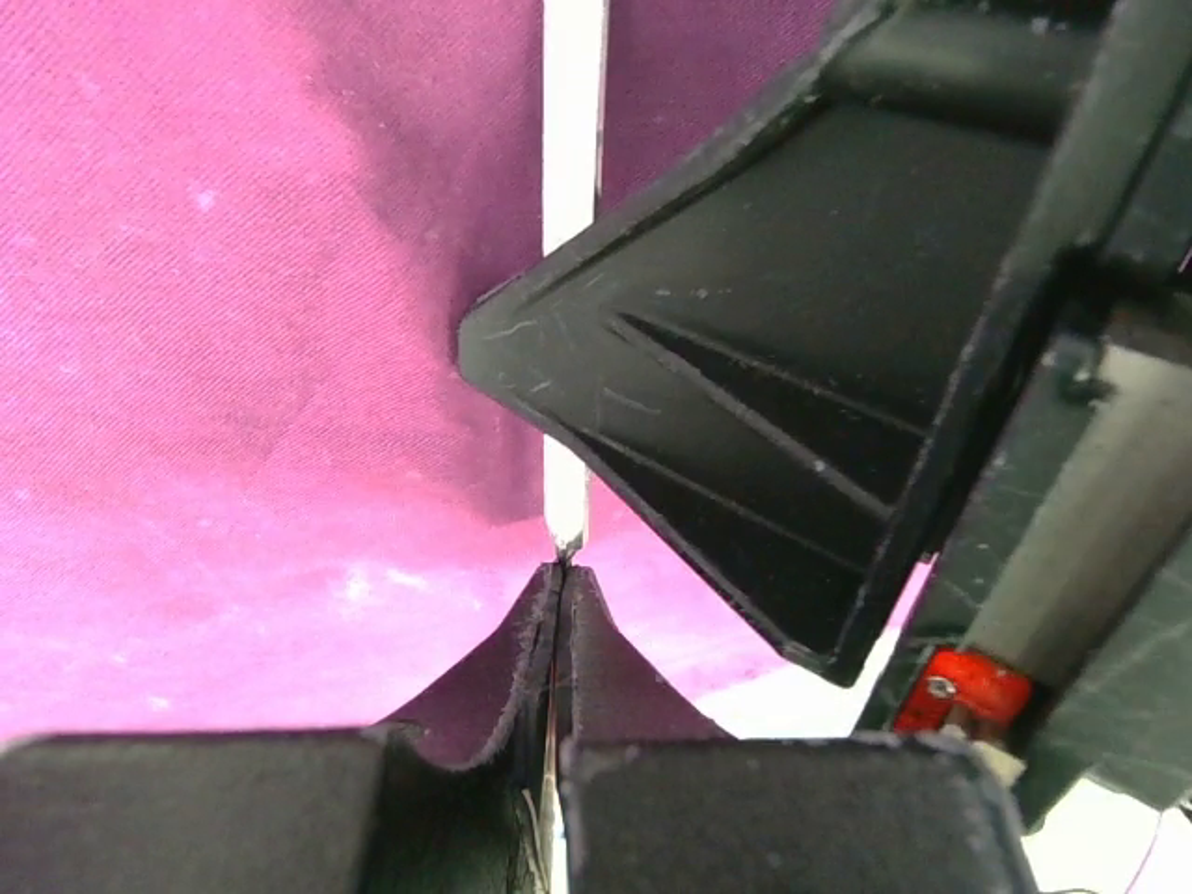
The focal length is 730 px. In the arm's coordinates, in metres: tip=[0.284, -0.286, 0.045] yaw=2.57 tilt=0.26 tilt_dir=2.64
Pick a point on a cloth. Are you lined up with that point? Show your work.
Cloth: pixel (270, 516)
Where the gripper would land: (540, 474)
Error right in the picture: about -0.059 m
Error up in the picture: about 0.003 m
Picture right, in the arm's axes = (cos(yaw), sin(yaw)) = (cos(2.57), sin(2.57)) = (-0.841, 0.541)
Picture up, in the arm's axes = (-sin(yaw), cos(yaw)) = (-0.541, -0.841)
Move = error right * picture right + error up * picture up = -0.059 * (-0.841, 0.541) + 0.003 * (-0.541, -0.841) = (0.048, -0.034) m
New position = tip + move = (0.284, -0.286) + (0.048, -0.034) = (0.332, -0.320) m
Distance to move = sqrt(0.048^2 + (-0.034)^2) = 0.059 m
Lined up (within 0.02 m)? 0.059 >= 0.02, so no
